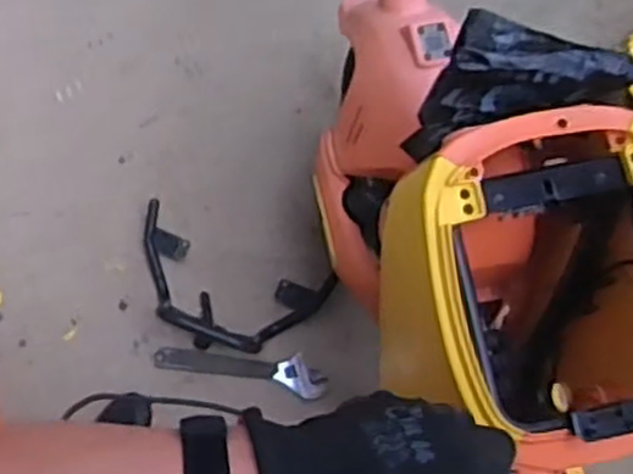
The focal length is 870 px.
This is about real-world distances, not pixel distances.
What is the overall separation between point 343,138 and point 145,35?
20.02 inches

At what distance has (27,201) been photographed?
150.0 cm

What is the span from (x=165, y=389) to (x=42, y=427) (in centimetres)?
113.8

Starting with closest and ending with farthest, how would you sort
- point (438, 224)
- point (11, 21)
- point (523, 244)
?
point (438, 224)
point (523, 244)
point (11, 21)

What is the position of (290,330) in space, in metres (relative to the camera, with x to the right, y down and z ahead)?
(-0.047, 0.161, 1.490)

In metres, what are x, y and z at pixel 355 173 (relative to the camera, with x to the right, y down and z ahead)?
(0.050, -0.087, 1.273)

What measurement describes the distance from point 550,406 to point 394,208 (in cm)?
45.1

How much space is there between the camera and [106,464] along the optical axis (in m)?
0.36

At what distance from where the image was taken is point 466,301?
921 millimetres

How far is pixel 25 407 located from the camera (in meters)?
1.39

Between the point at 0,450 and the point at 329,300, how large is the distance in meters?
1.18

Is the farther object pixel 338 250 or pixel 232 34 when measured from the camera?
pixel 232 34

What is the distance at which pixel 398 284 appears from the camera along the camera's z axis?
3.476ft

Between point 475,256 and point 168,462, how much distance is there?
1.00 metres

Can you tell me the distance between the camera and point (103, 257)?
147.6cm

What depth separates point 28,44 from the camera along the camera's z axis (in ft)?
5.14

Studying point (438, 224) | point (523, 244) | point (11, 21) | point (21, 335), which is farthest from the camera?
point (11, 21)

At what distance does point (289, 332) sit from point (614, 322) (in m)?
0.56

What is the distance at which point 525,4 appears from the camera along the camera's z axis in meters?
1.85

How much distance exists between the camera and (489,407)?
913mm

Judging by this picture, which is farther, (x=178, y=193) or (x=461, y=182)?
(x=178, y=193)

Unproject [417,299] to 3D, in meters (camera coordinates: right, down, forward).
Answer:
(0.108, 0.071, 0.993)

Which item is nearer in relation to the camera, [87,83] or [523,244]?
[523,244]
